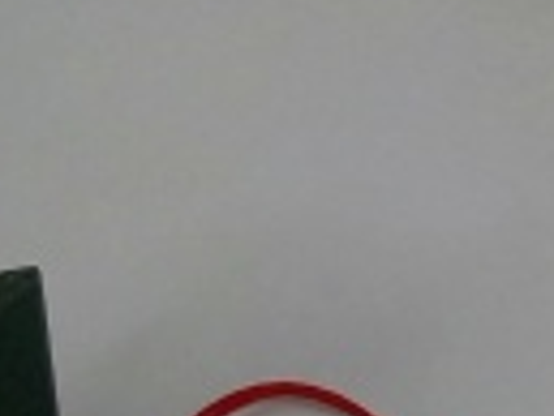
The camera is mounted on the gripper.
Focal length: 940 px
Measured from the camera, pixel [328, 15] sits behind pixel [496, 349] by 3 inches.
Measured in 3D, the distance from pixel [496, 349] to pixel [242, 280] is 2 inches.
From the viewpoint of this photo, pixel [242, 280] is 7 inches away.
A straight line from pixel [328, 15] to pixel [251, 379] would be 4 inches long.
